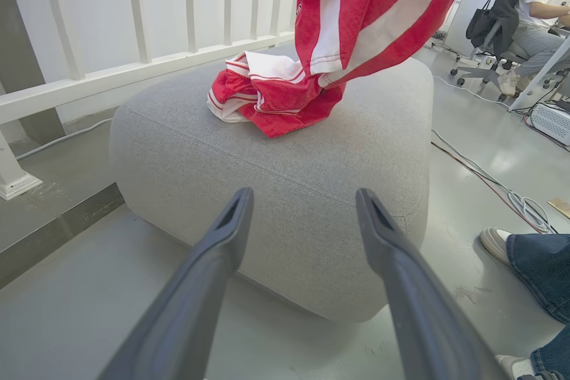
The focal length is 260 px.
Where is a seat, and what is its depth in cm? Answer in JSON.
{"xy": [284, 179], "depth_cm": 34.1}
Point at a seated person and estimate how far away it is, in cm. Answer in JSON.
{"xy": [539, 32], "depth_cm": 179.2}
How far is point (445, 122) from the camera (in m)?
1.479
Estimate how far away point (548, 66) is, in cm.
169.4
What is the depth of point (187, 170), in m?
0.374
